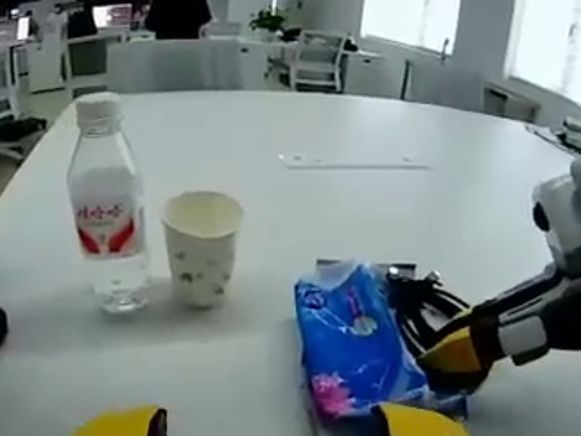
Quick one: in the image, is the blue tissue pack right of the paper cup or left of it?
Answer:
Right.
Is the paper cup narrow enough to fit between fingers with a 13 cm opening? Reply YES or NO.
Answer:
YES.
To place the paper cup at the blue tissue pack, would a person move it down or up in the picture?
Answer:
Down.
